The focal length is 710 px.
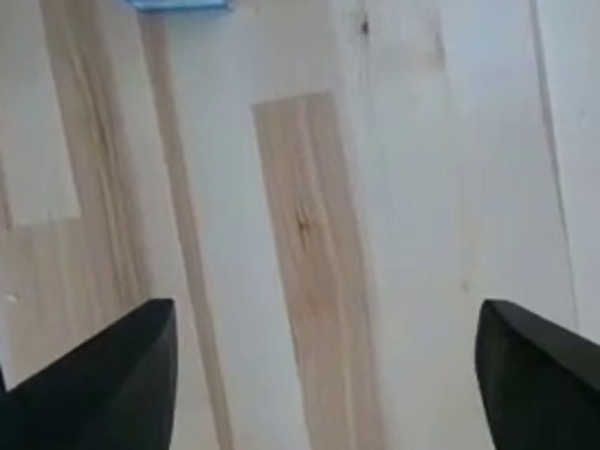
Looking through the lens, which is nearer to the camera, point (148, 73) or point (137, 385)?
point (137, 385)

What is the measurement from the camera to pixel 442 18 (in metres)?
0.320

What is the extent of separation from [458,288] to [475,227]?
0.030 metres

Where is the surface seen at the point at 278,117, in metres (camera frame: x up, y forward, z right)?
(0.049, 0.325, -0.010)

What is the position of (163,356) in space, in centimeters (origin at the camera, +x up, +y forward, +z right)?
(-1.7, 9.1, -1.8)

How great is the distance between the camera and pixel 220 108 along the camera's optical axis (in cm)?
32.4

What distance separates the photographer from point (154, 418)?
0.294ft

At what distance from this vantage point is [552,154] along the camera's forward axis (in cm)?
32.9

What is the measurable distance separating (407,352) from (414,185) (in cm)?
7.9

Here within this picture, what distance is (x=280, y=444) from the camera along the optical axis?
347mm

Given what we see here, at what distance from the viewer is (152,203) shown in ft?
1.080

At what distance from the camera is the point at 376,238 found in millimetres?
333

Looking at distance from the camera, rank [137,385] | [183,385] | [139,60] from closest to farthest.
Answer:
[137,385] → [139,60] → [183,385]

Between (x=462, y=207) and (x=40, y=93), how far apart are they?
0.662 feet

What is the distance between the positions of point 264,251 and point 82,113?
10.6cm

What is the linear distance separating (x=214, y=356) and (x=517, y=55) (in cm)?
19.8

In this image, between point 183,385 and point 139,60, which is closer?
point 139,60

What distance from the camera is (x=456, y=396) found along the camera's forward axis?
1.130 feet

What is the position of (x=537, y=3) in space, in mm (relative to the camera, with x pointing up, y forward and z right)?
(99, 320, 106)

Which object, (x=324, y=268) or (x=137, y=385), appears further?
(x=324, y=268)

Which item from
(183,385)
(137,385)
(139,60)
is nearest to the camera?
(137,385)

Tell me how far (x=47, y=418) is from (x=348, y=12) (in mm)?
281

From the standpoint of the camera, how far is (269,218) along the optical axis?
1.087ft
